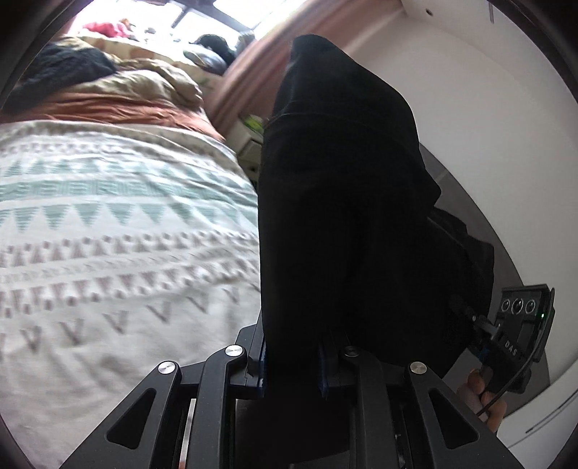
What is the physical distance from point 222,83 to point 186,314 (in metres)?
1.554

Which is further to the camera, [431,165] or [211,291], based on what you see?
[431,165]

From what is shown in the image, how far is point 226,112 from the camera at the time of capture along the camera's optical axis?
1.321 metres

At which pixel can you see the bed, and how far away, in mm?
[119, 231], 349 mm

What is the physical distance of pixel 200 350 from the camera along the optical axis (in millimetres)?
327

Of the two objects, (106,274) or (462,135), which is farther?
(462,135)

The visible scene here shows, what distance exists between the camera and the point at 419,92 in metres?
1.081

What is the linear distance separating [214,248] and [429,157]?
1340mm

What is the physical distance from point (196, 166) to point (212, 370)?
2.382ft

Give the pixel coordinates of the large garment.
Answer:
(340, 202)

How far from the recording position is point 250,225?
0.671 metres

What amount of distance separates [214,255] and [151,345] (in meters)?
0.258

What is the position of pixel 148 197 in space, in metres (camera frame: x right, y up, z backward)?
(-0.349, 0.131, -0.454)

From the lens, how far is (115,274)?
0.297m

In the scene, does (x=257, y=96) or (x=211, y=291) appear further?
(x=257, y=96)

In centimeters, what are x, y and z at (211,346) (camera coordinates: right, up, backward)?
(-13.9, -16.8, -34.4)

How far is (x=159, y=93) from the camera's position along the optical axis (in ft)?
2.198

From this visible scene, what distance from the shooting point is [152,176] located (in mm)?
494

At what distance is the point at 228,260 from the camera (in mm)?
507
